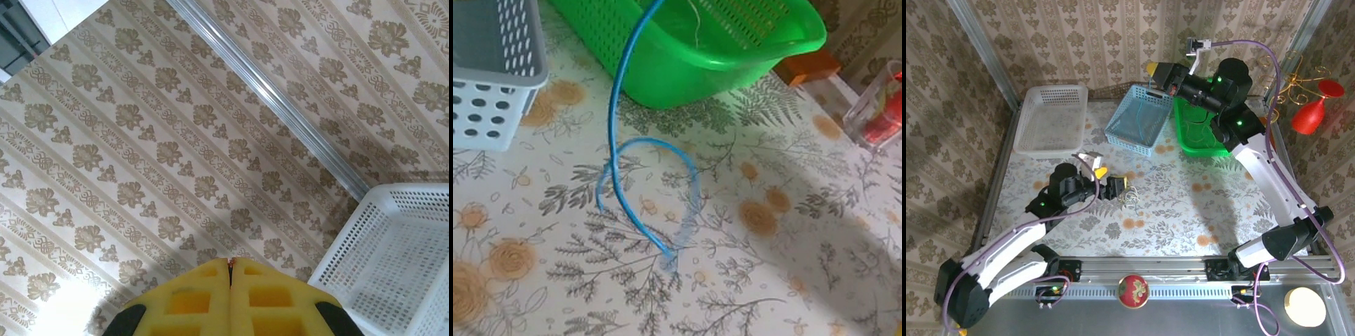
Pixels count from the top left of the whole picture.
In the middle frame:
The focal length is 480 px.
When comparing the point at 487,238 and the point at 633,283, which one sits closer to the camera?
the point at 487,238

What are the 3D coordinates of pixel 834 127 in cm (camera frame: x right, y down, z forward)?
(19.4, -5.0, 60.0)

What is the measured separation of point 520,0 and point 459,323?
0.236 meters

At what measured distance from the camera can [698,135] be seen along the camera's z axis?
46.6 centimetres

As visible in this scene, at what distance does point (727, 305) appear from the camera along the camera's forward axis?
0.355m

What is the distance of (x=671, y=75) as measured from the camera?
0.400 meters

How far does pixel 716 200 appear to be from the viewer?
421 millimetres

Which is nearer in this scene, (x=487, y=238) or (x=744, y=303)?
(x=487, y=238)

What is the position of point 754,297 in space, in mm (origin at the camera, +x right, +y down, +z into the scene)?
(60, 101, 371)

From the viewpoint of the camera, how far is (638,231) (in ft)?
1.179

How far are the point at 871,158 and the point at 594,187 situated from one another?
1.243ft

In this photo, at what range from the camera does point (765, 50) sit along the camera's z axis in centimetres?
42.5

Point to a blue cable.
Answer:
(623,65)

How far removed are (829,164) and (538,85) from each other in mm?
363

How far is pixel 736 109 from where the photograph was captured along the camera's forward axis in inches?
20.68

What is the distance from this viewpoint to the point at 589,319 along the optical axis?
29.7 cm

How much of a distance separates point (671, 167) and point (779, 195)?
11.7 centimetres
